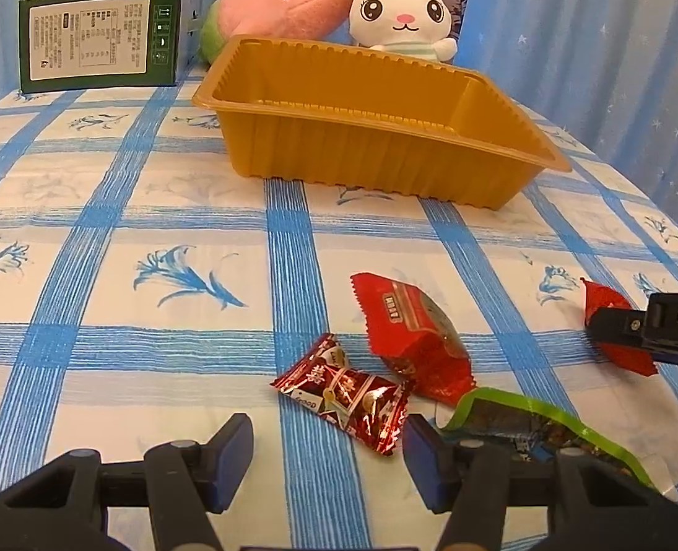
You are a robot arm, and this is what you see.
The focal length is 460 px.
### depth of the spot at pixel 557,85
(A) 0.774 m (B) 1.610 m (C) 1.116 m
(A)

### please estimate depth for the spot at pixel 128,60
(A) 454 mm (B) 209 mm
(A)

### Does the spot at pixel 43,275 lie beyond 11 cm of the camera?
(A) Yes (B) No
(A)

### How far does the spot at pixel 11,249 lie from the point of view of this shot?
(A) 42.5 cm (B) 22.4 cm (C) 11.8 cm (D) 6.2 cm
(B)

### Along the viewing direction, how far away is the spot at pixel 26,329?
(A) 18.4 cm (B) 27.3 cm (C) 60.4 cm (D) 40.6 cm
(A)

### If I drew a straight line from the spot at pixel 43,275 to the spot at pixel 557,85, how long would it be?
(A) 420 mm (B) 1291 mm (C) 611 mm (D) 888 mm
(D)

